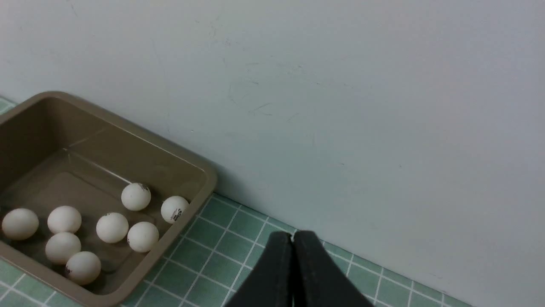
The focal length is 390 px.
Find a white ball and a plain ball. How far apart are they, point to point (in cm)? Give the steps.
White ball: pixel (19, 223), depth: about 49.2 cm
Plain ball: pixel (65, 216), depth: about 50.3 cm
Gap in the image plane: about 5.2 cm
Depth gap = 50.3 - 49.2 = 1.1 cm
Straight-line distance = sqrt(gap in the image plane^2 + depth gap^2) = sqrt(5.2^2 + 1.1^2) = 5.3 cm
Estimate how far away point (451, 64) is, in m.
0.34
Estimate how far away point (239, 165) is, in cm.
55.0
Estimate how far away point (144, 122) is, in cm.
56.4
